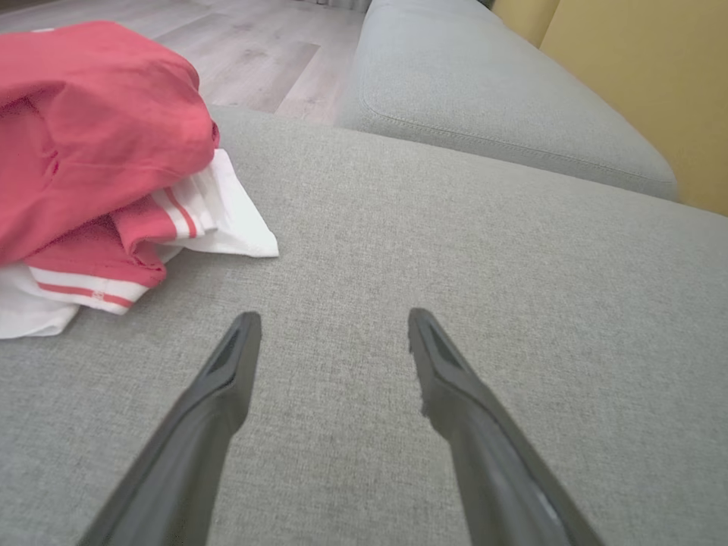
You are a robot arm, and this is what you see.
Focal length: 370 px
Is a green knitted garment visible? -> no
